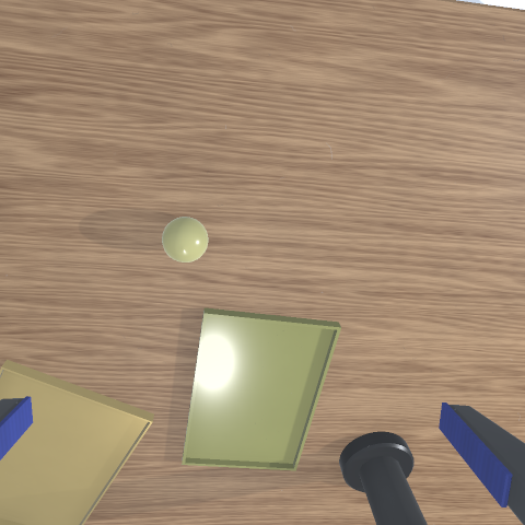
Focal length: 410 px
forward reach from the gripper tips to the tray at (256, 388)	32.9cm.
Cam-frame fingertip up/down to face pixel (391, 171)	Up.
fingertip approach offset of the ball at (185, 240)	24.3cm.
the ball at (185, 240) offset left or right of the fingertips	4.6cm left.
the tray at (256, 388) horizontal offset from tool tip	1.6cm right.
